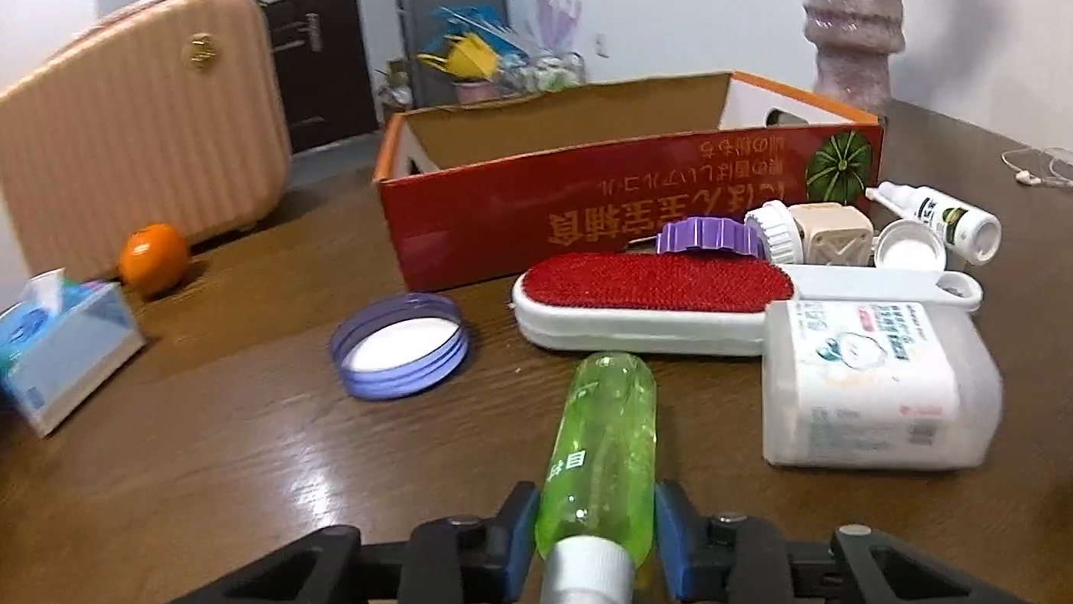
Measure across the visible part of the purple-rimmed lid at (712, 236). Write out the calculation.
True size ≈ 5.0 cm
Endpoints: (659, 234), (760, 238)
Size in the image = √((760 - 659)² + (238 - 234)²) = 101 px
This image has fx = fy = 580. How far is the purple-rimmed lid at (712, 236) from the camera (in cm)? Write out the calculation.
Depth = focal length × true size / size in the image = 580 × 5.0 / 101 = 28.7 cm
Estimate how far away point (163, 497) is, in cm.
19.8
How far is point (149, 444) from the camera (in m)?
0.226
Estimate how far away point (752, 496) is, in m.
0.189
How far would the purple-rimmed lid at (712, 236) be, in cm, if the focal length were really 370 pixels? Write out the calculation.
Depth = focal length × true size / size in the image = 370 × 5.0 / 101 = 18.3 cm
